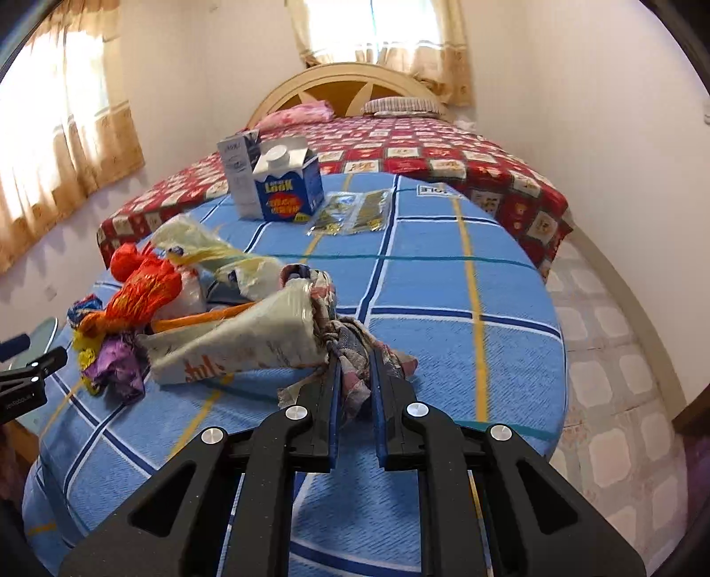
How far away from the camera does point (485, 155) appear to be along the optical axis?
22.99 inches

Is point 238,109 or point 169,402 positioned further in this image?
point 238,109

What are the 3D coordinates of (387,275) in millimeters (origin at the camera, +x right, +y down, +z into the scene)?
(30, -13, 229)

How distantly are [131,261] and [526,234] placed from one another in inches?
29.32

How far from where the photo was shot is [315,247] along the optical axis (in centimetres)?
28.7

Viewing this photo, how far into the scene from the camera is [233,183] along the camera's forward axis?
35.1 cm

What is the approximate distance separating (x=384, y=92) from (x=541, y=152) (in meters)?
1.415

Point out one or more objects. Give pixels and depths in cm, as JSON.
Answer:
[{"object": "table", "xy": [444, 275], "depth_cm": 21.6}, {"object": "crumpled patterned wrapper", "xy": [351, 342], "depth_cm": 12.4}]

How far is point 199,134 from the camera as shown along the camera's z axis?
2.226 metres

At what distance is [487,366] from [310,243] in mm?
218

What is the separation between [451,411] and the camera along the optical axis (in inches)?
4.92

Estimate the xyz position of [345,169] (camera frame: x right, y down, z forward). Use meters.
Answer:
(-0.013, -0.266, 0.560)

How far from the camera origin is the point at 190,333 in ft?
0.477

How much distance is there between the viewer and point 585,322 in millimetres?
860

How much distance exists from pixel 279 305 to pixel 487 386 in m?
0.119

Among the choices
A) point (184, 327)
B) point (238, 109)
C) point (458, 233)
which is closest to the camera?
point (184, 327)

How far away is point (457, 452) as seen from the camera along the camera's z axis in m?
0.055

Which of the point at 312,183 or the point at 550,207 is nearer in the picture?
the point at 312,183
